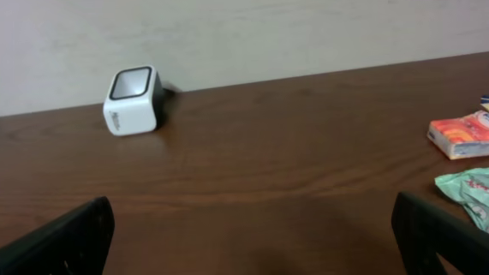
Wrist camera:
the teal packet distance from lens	26 centimeters
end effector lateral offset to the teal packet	22 centimeters to the right
